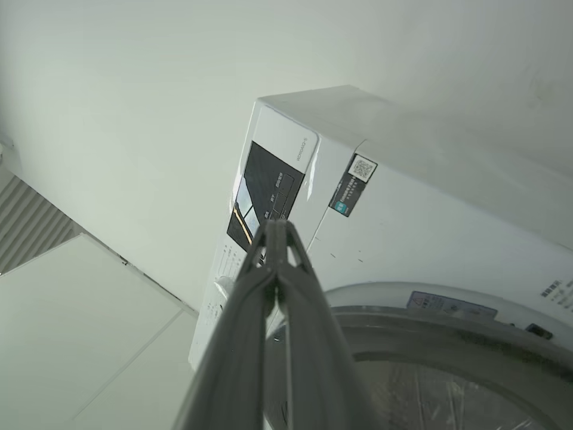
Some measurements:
Q1. Distance of the point at (x=280, y=63) from the lens in cm?
A1. Roughly 85.9 cm

Q2. Distance of the point at (x=568, y=106) from the lens in cm?
A2. Roughly 65.7 cm

Q3. Distance of the point at (x=533, y=88) from the lens in cm?
A3. Roughly 66.9 cm

Q4. Distance of the point at (x=125, y=361) from the lens in cm?
A4. Roughly 123.0 cm

Q5. Distance of the point at (x=155, y=259) from the lens in cm?
A5. Roughly 150.5 cm

Q6. Distance of the point at (x=323, y=108) from the lens in cm?
A6. Roughly 38.9 cm

